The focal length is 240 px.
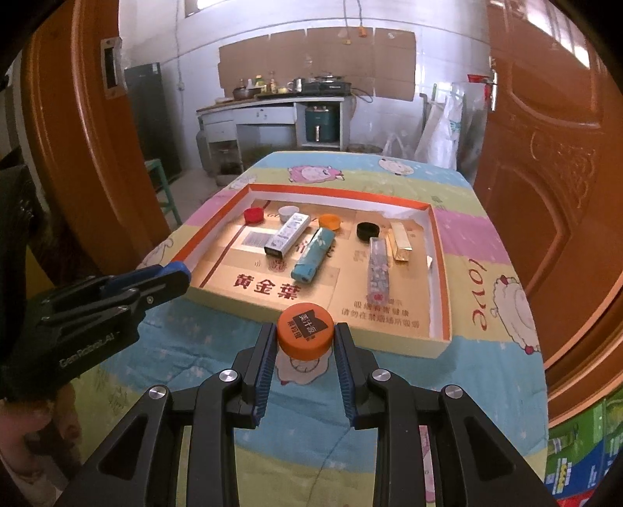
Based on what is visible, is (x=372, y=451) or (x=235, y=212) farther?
(x=235, y=212)

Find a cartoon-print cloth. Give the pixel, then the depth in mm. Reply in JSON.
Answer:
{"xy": [486, 279], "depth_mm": 246}

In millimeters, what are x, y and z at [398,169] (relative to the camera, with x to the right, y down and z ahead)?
(212, -228, 502)

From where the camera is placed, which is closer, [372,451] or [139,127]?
[372,451]

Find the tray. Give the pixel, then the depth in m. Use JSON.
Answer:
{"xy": [440, 344], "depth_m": 0.165}

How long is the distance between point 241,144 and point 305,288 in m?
1.88

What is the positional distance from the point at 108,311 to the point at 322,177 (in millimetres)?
458

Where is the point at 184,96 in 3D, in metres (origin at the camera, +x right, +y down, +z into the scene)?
(-1.370, -1.897, 1.917)

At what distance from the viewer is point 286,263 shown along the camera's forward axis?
279mm

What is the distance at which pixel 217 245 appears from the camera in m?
0.31

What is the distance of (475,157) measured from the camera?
3.682ft

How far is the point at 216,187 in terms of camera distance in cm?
202.8

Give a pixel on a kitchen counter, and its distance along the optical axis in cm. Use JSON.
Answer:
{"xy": [272, 105], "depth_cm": 142.1}

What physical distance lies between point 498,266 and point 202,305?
1.278ft

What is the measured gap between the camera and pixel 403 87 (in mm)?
1438

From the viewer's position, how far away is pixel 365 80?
149.3cm

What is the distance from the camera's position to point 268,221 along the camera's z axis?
0.35 metres

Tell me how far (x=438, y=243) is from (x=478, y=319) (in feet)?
0.33

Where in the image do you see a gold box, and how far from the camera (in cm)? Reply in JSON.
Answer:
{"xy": [400, 241], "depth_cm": 26.4}

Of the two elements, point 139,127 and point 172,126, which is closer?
point 139,127

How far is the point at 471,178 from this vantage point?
3.898 feet

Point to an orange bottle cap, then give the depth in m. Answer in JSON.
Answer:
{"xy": [304, 330], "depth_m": 0.118}

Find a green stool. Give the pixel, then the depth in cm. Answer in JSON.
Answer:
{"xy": [162, 183], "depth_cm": 137.1}
